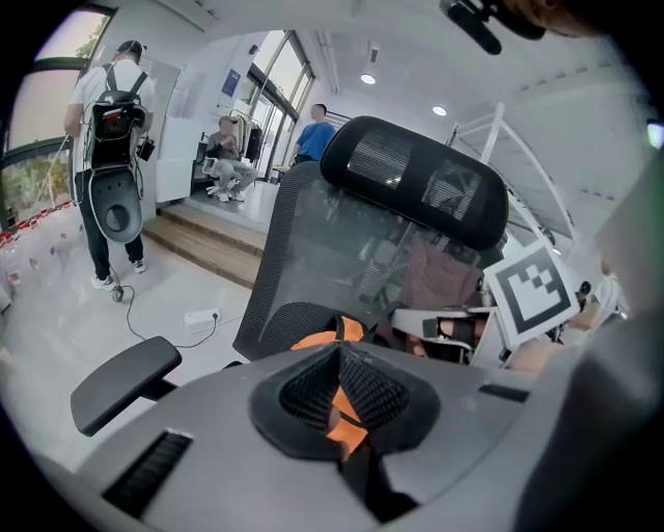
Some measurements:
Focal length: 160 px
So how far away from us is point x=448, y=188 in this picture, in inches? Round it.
9 in
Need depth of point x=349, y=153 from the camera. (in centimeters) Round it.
24 cm
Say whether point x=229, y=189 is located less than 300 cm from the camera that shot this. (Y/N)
Y
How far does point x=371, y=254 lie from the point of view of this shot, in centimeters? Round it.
31 cm
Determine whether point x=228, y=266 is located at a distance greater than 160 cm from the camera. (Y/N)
N
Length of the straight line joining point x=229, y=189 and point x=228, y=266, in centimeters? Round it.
148 cm
